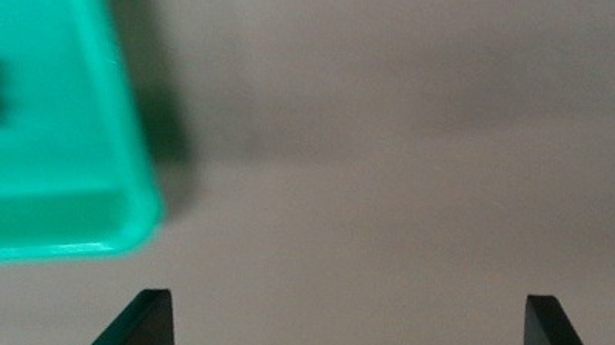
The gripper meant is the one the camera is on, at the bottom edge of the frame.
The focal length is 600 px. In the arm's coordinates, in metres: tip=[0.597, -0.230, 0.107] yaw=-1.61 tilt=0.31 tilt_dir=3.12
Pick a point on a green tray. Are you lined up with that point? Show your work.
Green tray: pixel (51, 180)
Where the gripper would land: (361, 146)
Error right in the image ≈ -0.144 m
Error up in the image ≈ -0.015 m
Image right, in the arm's axes = (cos(yaw), sin(yaw)) = (cos(-1.61), sin(-1.61)) = (-0.039, -0.999)
Image up, in the arm's axes = (-sin(yaw), cos(yaw)) = (0.999, -0.039)
Move = error right · image right + error up · image up = -0.144 · (-0.039, -0.999) + (-0.015) · (0.999, -0.039) = (-0.009, 0.144) m
Target = tip + move = (0.597, -0.230) + (-0.009, 0.144) = (0.588, -0.086) m
Length of the move = √((-0.009)² + 0.144²) = 0.144 m
Lined up (within 0.02 m)? 0.144 ≥ 0.02, so no
